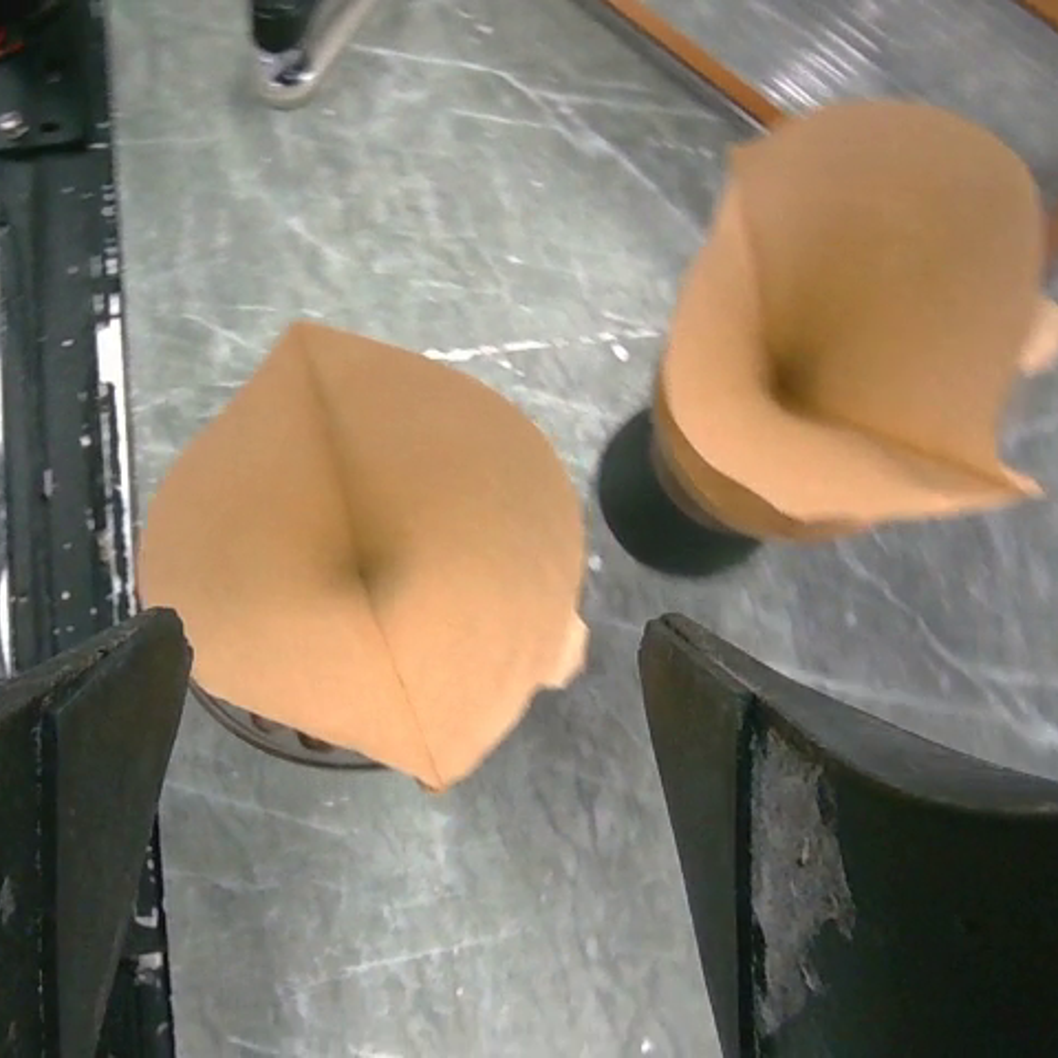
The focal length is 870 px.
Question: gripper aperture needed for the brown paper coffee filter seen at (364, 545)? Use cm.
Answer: 10.7

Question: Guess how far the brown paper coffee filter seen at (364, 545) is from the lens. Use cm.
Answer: 28.6

